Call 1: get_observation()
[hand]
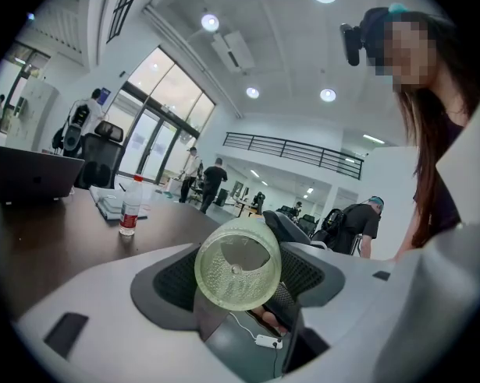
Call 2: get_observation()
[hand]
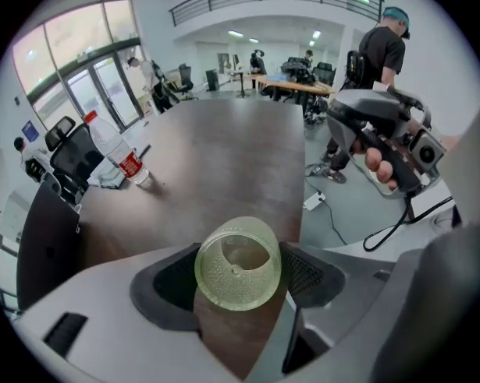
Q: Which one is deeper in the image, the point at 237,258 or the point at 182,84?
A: the point at 182,84
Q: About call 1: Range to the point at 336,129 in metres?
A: around 3.55 m
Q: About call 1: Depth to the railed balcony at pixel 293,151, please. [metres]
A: around 4.13 m
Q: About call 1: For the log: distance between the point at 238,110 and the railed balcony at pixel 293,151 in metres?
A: around 3.27 m
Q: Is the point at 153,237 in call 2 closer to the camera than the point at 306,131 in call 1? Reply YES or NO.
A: YES
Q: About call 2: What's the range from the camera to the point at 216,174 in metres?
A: around 0.27 m
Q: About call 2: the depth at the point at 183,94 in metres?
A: around 2.67 m
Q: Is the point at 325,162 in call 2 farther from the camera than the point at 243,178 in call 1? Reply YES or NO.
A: NO
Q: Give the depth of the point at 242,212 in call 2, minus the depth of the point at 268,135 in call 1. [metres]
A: -4.42 m
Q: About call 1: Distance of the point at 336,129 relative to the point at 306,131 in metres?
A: around 1.27 m
